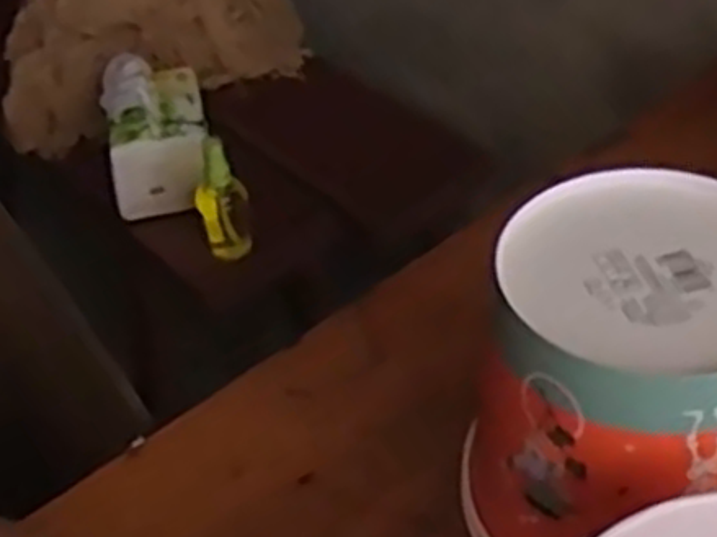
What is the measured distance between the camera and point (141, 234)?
1.060 meters

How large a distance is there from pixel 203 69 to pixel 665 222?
2.718 ft

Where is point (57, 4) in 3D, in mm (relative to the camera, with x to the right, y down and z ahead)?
(-318, -280, 1160)

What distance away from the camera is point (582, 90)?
3.895 ft

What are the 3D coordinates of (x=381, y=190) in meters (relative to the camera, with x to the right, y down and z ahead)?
(0.027, -0.090, 1.253)

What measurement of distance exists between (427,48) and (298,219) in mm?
309

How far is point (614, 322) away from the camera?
0.434 m

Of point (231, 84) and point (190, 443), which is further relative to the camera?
point (231, 84)

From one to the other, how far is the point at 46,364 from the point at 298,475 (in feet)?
1.821

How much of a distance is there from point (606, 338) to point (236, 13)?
0.868 meters

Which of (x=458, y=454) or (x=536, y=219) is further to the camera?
(x=458, y=454)

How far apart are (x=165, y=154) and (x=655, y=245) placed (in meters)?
0.630

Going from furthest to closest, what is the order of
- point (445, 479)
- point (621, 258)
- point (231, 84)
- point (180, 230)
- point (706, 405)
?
point (231, 84)
point (180, 230)
point (445, 479)
point (621, 258)
point (706, 405)

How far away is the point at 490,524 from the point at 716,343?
0.539ft

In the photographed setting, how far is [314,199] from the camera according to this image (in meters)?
1.070

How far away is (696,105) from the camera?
2.612 feet

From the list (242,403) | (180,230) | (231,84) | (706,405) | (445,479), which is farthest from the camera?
(231,84)

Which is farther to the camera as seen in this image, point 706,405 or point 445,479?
point 445,479

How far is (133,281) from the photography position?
1109mm

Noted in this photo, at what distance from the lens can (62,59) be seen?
114.4 centimetres

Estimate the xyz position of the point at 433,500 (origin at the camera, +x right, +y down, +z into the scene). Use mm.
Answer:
(37, 113, 536)

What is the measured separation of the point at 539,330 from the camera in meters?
0.431

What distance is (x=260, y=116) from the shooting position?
123.2 cm
